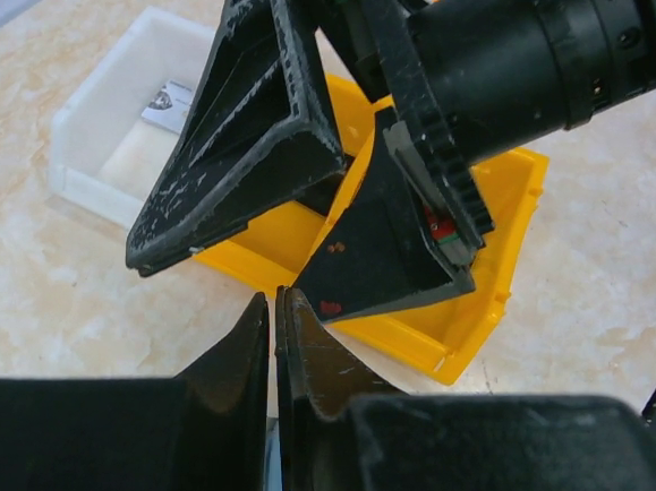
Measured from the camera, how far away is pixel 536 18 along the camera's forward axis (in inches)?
5.51

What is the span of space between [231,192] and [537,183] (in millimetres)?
303

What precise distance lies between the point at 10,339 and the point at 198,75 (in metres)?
0.289

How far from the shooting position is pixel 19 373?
1.190ft

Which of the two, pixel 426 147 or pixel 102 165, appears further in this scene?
pixel 102 165

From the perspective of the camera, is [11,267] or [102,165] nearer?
[11,267]

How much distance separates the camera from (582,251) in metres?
0.440

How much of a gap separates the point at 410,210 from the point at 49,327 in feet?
1.050

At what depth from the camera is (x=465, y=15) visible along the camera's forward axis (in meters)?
0.148

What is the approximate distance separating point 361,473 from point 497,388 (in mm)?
391

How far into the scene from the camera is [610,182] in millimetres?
470

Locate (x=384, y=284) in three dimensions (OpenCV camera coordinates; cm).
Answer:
(2.3, 1.6, 20.9)

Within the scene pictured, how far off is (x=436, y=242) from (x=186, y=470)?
0.495 ft

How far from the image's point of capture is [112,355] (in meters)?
0.374

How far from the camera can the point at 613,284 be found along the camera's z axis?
0.431m

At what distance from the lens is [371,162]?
0.231 meters

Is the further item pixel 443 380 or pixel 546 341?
pixel 546 341

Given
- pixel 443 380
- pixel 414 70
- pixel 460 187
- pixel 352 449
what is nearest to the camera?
pixel 352 449

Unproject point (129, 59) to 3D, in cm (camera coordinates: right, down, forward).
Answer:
(-17.4, -16.3, 40.9)

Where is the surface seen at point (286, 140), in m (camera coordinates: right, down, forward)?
(-0.010, -0.025, 0.115)

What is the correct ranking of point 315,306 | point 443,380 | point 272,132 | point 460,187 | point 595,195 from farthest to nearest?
point 595,195 > point 443,380 > point 315,306 > point 460,187 > point 272,132

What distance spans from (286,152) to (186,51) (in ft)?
1.223

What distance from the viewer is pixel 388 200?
8.71 inches
